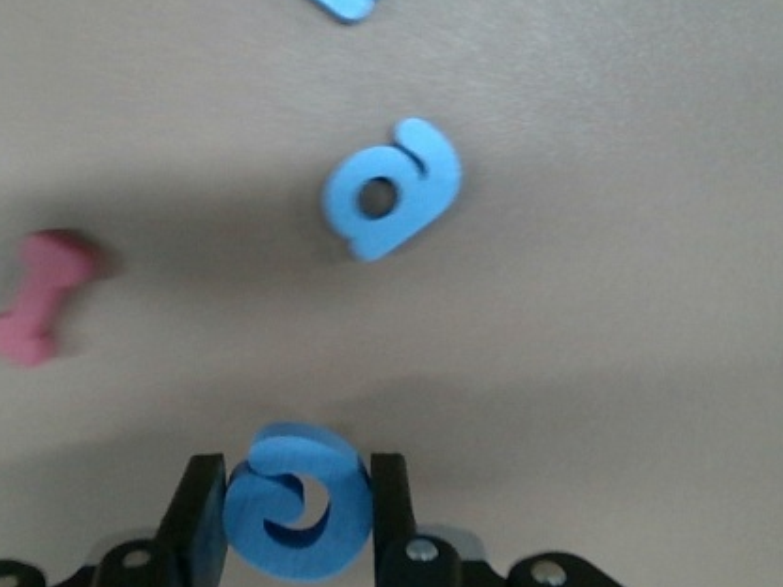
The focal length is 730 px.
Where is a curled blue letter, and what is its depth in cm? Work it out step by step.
Pixel: (296, 505)
Edges: (283, 580), (317, 428)
Size in the image = sqrt((317 - 283)^2 + (580 - 428)^2) = 156 px
Real size ≈ 3.2 cm
Distance = focal length * real size / size in the image = 730 * 3.2 / 156 = 15.0 cm
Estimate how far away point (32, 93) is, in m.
0.18
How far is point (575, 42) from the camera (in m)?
0.17
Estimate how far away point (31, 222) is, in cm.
18.0
